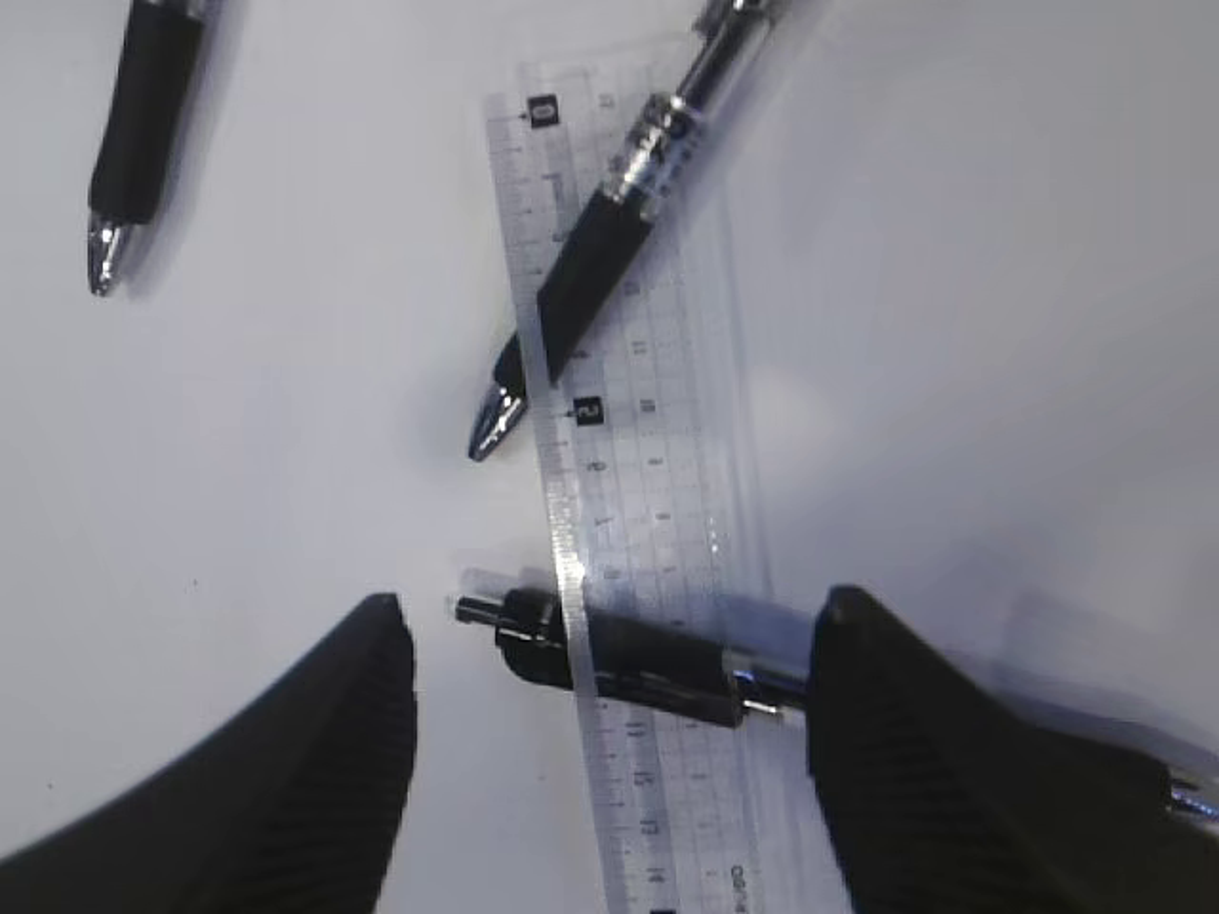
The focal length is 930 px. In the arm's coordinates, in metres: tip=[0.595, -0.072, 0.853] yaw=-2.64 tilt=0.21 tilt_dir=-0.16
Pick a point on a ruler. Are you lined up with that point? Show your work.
Ruler: at (637, 457)
Where the gripper would land: (647, 475)
Offset right in the image ≈ -0.003 m
Offset up in the image ≈ 0.004 m
Image right, in the arm's axes = (cos(yaw), sin(yaw)) = (cos(-2.64), sin(-2.64)) = (-0.877, -0.481)
Image up, in the arm's axes = (-sin(yaw), cos(yaw)) = (0.481, -0.877)
Move = offset right * image right + offset up * image up = -0.003 * (-0.877, -0.481) + 0.004 * (0.481, -0.877) = (0.005, -0.002) m
New position = tip + move = (0.595, -0.072) + (0.005, -0.002) = (0.600, -0.074) m
Distance to move = sqrt(0.005^2 + (-0.002)^2) = 0.005 m
Lined up (within 0.02 m)? 0.005 < 0.02, so yes
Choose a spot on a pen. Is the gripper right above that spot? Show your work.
Pen: at (162, 37)
Where the gripper would land: (647, 475)
Offset right in the image ≈ -0.088 m
Offset up in the image ≈ 0.076 m
Image right, in the arm's axes = (cos(yaw), sin(yaw)) = (cos(-2.64), sin(-2.64)) = (-0.877, -0.481)
Image up, in the arm's axes = (-sin(yaw), cos(yaw)) = (0.481, -0.877)
Move = offset right * image right + offset up * image up = -0.088 * (-0.877, -0.481) + 0.076 * (0.481, -0.877) = (0.114, -0.024) m
New position = tip + move = (0.595, -0.072) + (0.114, -0.024) = (0.709, -0.096) m
Distance to move = sqrt(0.114^2 + (-0.024)^2) = 0.116 m
Lined up (within 0.02 m)? 0.116 >= 0.02, so no
